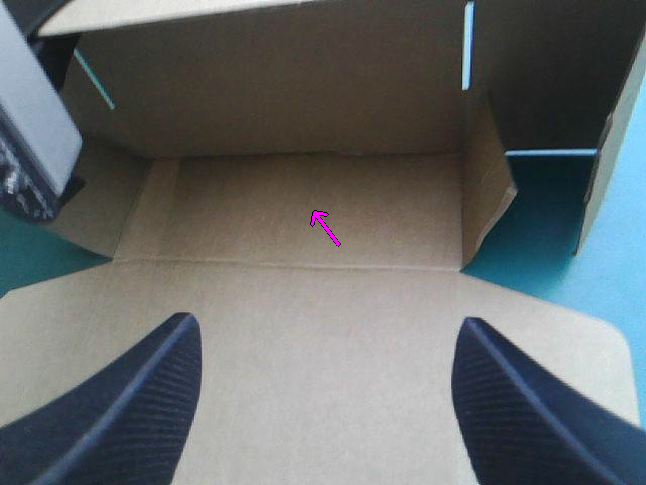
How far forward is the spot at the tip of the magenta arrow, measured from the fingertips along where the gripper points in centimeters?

Around 26.8 cm to go.

